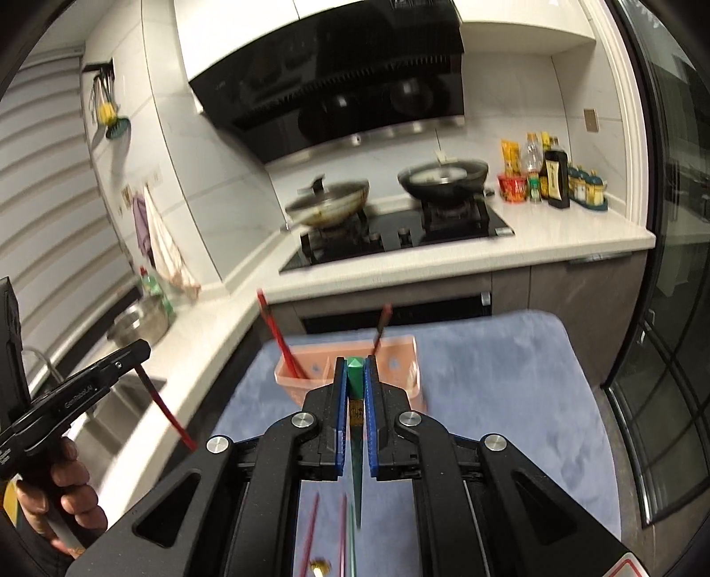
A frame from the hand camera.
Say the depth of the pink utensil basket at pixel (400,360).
About 36.8cm.
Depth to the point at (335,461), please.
Approximately 6.4cm.
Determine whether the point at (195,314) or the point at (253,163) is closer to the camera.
Pretty sure it's the point at (195,314).
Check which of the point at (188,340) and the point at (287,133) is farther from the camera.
Looks like the point at (287,133).
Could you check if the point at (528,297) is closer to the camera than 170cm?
Yes.
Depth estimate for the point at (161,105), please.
Somewhere near 54.1cm.
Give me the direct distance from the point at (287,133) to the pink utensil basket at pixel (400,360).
Best guess: 101.7cm.
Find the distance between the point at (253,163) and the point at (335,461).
127.8cm or so.
